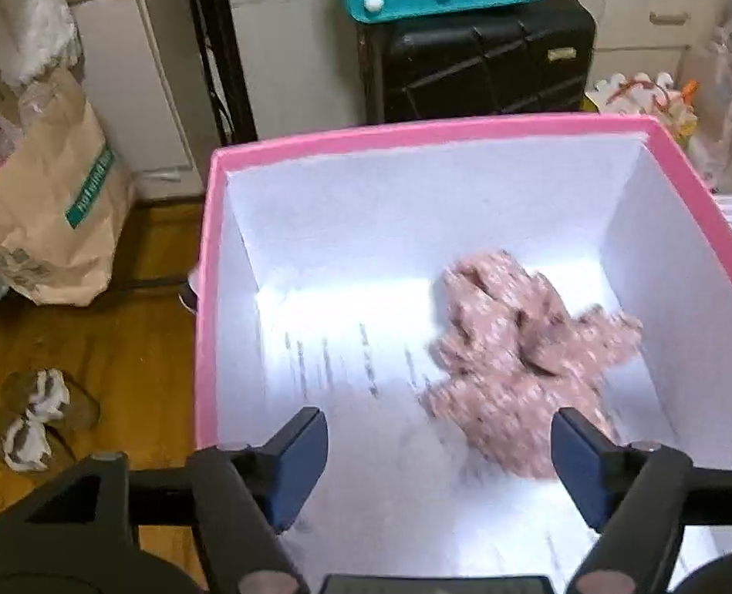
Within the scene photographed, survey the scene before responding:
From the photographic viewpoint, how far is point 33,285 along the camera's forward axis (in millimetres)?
891

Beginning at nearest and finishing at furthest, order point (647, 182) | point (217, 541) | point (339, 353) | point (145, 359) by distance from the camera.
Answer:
point (217, 541)
point (647, 182)
point (339, 353)
point (145, 359)

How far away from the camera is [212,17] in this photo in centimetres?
101.8

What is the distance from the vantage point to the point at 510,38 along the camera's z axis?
0.744 metres

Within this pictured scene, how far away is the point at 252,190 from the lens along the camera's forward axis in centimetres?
24.8

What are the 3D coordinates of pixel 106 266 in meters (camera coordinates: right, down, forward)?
(-0.464, -0.051, 0.949)

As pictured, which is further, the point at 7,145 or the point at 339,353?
the point at 7,145

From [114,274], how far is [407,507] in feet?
3.528

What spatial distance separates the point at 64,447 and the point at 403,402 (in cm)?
92.0

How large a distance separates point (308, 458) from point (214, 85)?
1232mm

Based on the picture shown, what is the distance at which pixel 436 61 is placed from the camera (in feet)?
2.473

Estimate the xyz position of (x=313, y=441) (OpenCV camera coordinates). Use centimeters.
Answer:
(-1.4, 3.6, 14.1)

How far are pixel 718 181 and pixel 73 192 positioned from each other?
139.0 centimetres

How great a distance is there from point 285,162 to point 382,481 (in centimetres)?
14.8

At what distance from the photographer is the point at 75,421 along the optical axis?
0.972 meters

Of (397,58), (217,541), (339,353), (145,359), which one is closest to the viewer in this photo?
(217,541)

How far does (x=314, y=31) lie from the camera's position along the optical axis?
0.908 metres

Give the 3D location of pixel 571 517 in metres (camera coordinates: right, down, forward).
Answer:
(0.091, 0.102, 0.237)

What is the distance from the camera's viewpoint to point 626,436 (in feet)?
0.840

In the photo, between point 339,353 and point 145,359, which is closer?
point 339,353

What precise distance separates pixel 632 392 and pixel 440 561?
0.424ft

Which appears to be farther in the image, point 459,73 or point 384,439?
point 459,73

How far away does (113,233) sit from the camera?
0.963 metres
